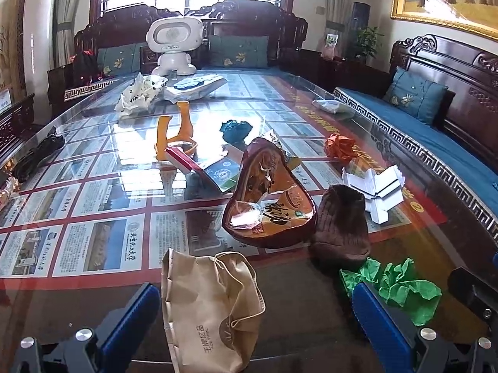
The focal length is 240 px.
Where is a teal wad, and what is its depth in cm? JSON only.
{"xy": [236, 130], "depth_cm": 34.0}
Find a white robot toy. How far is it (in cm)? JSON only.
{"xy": [174, 46], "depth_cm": 79.3}
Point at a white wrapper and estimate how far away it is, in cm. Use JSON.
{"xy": [139, 93], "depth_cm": 45.2}
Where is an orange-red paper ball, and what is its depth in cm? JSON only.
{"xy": [339, 147], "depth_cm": 33.5}
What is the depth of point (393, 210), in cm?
27.8
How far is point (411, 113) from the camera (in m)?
1.214
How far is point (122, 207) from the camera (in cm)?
23.2
